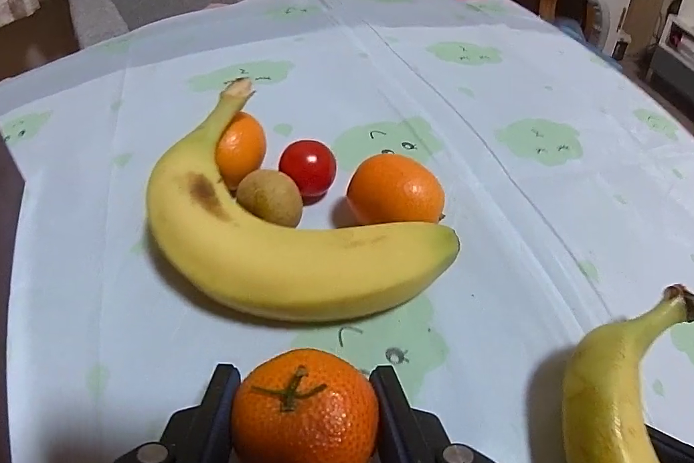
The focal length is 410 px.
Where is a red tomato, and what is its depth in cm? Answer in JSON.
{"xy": [307, 161], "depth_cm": 17.2}
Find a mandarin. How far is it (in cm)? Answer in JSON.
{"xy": [240, 149], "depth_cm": 16.9}
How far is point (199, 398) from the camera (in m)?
0.131
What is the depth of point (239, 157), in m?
0.169
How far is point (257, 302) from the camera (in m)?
0.136
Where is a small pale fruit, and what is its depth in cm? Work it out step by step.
Location: (266, 195)
Edges: (239, 185), (302, 206)
Apparent span = sqrt((302 - 239)^2 + (206 - 185)^2) = 66 px
Real span: about 2.7 cm
Distance from the camera = focal length * real span / apparent span = 410 * 2.7 / 66 = 16.8 cm
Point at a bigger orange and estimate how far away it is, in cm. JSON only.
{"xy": [304, 413], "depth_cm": 9.1}
